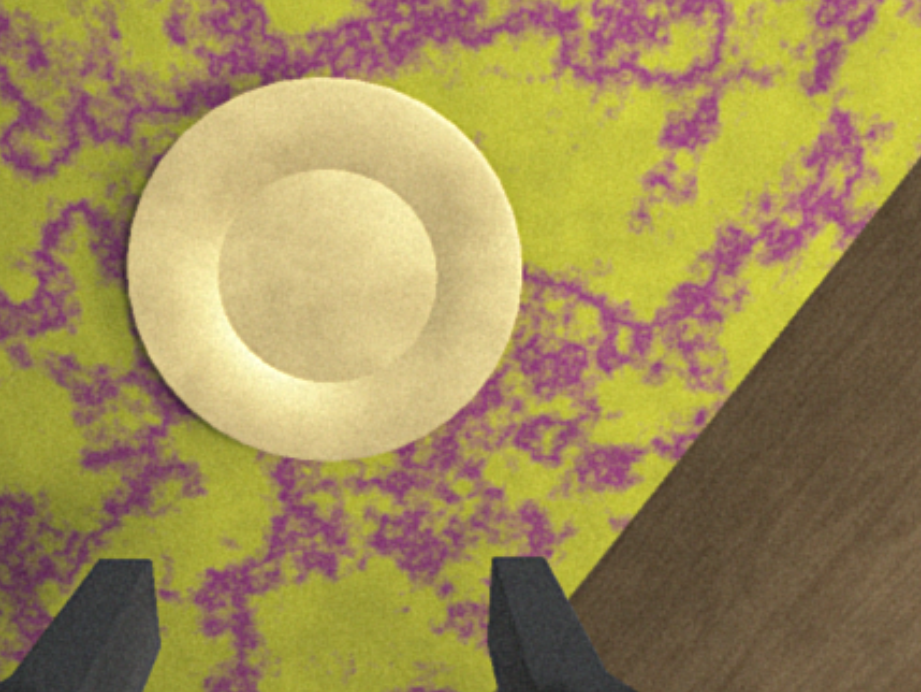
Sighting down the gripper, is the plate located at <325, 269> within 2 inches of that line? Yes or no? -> yes
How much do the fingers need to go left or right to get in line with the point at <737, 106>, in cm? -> right: 21.5
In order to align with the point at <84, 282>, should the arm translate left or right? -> left
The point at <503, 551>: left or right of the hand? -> right
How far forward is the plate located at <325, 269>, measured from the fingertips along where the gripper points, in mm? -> 272
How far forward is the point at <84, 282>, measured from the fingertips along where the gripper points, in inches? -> 10.7
